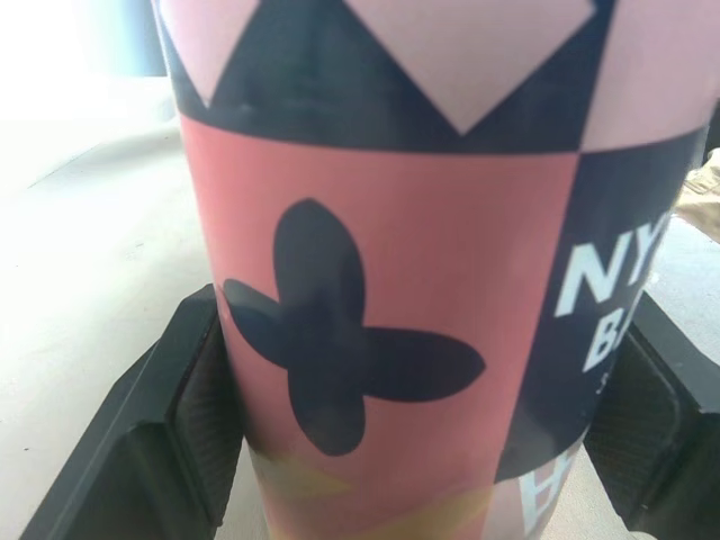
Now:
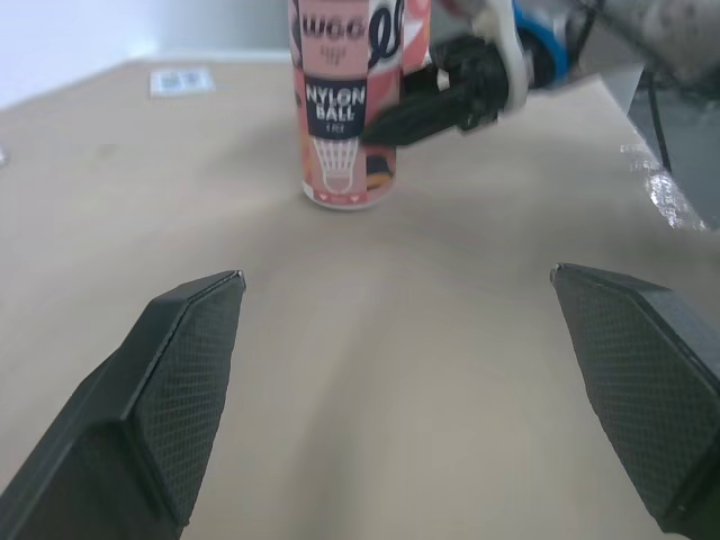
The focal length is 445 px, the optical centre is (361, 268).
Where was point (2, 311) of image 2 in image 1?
out of view
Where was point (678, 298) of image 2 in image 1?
on the gripper
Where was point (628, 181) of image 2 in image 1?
hidden
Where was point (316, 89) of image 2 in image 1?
moved
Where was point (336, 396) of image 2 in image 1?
out of view
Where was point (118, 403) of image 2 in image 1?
on the gripper
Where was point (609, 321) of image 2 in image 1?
on the gripper
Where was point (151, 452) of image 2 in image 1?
on the gripper
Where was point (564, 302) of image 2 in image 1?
on the gripper
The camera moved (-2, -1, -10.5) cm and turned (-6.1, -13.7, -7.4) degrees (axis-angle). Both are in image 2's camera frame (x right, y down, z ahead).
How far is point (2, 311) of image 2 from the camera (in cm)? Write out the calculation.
Same point in image 1: out of view, so can't triangulate
Depth ≈ 26.6 cm
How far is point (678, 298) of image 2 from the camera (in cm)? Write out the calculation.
Same point in image 1: it moves with the camera, so can't triangulate
Depth ≈ 7.0 cm
